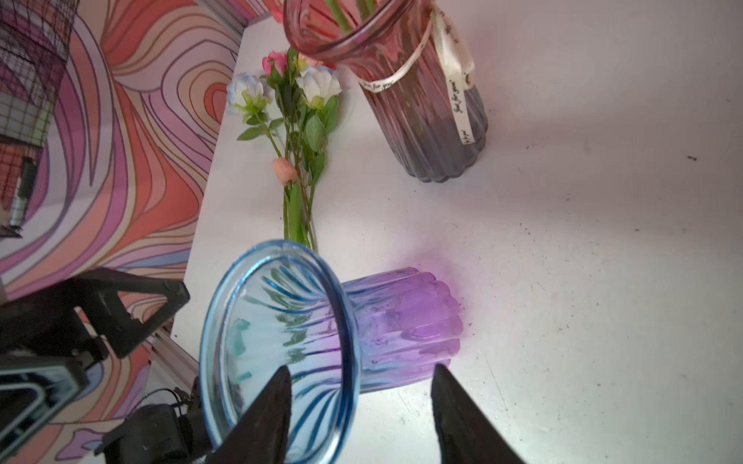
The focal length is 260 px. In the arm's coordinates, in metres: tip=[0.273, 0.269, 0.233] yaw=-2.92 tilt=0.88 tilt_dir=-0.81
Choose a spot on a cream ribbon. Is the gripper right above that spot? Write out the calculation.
Cream ribbon: at (452, 50)
Spot straight below the gripper: (361, 375)
Offset right in the image ≈ 0.039 m
Offset up in the image ≈ 0.171 m
Image right, in the arm's axes = (cos(yaw), sin(yaw)) = (cos(-2.92), sin(-2.92)) = (-0.976, -0.220)
Image up, in the arm's axes = (-sin(yaw), cos(yaw)) = (0.220, -0.976)
Move = offset right × image right + offset up × image up = 0.039 × (-0.976, -0.220) + 0.171 × (0.220, -0.976) = (0.000, -0.175) m
New position = tip + move = (0.273, 0.269) + (0.000, -0.175) = (0.273, 0.094) m
Length of the move = √(0.000² + (-0.175)²) = 0.175 m
Lined up (within 0.02 m)? 0.175 ≥ 0.02, so no
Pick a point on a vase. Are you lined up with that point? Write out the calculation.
Vase: at (411, 108)
Spot straight below the gripper: (361, 375)
Offset right in the image ≈ 0.002 m
Offset up in the image ≈ 0.163 m
Image right, in the arm's axes = (cos(yaw), sin(yaw)) = (cos(-2.92), sin(-2.92)) = (-0.976, -0.220)
Image up, in the arm's axes = (-sin(yaw), cos(yaw)) = (0.220, -0.976)
Move = offset right × image right + offset up × image up = 0.002 × (-0.976, -0.220) + 0.163 × (0.220, -0.976) = (0.034, -0.160) m
New position = tip + move = (0.273, 0.269) + (0.034, -0.160) = (0.307, 0.109) m
Length of the move = √(0.034² + (-0.160)²) = 0.164 m
Lined up (within 0.02 m)? 0.164 ≥ 0.02, so no
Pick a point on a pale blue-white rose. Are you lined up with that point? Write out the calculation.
Pale blue-white rose: at (318, 82)
Spot straight below the gripper: (361, 375)
Offset right in the image ≈ -0.159 m
Offset up in the image ≈ 0.323 m
Image right, in the arm's axes = (cos(yaw), sin(yaw)) = (cos(-2.92), sin(-2.92)) = (-0.976, -0.220)
Image up, in the arm's axes = (-sin(yaw), cos(yaw)) = (0.220, -0.976)
Move = offset right × image right + offset up × image up = -0.159 × (-0.976, -0.220) + 0.323 × (0.220, -0.976) = (0.226, -0.280) m
New position = tip + move = (0.273, 0.269) + (0.226, -0.280) = (0.499, -0.011) m
Length of the move = √(0.226² + (-0.280)²) = 0.360 m
Lined up (within 0.02 m)? 0.360 ≥ 0.02, so no
